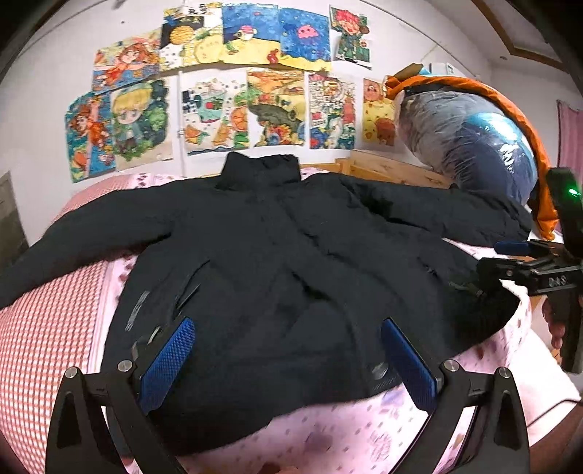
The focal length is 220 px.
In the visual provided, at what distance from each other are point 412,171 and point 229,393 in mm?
838

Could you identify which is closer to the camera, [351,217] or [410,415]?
[410,415]

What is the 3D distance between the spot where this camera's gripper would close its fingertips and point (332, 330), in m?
0.044

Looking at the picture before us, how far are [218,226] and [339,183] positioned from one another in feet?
1.122

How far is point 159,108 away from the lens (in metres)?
0.628

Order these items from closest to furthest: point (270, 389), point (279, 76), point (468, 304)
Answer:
point (270, 389)
point (468, 304)
point (279, 76)

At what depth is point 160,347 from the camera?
7.7cm

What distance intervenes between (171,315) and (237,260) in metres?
0.140

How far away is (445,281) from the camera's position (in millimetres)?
252

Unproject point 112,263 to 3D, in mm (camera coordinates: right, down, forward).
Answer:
(-275, 16, 274)

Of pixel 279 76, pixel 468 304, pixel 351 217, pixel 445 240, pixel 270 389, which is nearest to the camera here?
pixel 270 389

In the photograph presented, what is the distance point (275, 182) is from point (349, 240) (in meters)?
0.345

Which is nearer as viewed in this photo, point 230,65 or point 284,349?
point 284,349

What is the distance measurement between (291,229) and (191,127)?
656mm

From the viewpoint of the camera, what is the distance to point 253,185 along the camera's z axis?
0.591m

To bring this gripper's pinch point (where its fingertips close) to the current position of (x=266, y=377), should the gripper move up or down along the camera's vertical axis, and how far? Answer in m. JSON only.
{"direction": "down", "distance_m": 0.040}

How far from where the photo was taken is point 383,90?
2.088 ft

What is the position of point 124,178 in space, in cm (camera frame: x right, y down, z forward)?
(-43.7, -20.2, 45.7)

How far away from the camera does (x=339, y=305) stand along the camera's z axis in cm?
17.4

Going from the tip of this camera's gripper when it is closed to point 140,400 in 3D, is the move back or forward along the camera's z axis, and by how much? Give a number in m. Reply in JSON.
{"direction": "back", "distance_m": 0.080}

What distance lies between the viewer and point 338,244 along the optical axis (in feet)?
1.117

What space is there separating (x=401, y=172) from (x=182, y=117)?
0.868 metres

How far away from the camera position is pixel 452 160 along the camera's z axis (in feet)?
1.440

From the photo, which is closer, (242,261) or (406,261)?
(406,261)

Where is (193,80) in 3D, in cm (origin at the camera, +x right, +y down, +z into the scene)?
(-36.8, -67.1, 62.0)

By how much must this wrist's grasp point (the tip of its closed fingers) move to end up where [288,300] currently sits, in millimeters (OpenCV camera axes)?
(1, 13, 96)

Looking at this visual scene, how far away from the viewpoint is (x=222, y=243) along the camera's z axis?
14.04 inches
